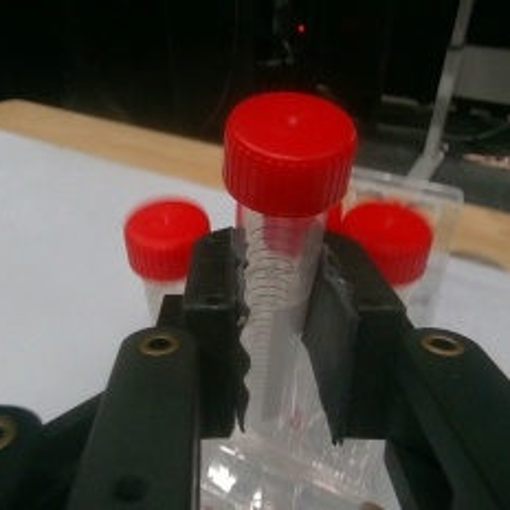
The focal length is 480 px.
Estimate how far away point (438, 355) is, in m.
0.07
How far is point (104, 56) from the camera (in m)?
1.52
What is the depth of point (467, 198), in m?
1.43
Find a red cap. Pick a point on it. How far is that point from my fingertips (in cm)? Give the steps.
Where the fingertips would meet: at (263, 273), depth: about 11.2 cm
Red cap: at (289, 137), depth: about 6.0 cm
Forward = object depth - fingertip depth = 6.0 - 11.2 = -5.2 cm
Right of the fingertips: about -0.1 cm
Down from the fingertips: about -2.0 cm
Total distance = sqrt(forward^2 + right^2 + down^2) = sqrt((-5.2)^2 + (-0.1)^2 + (-2.0)^2) = 5.6 cm
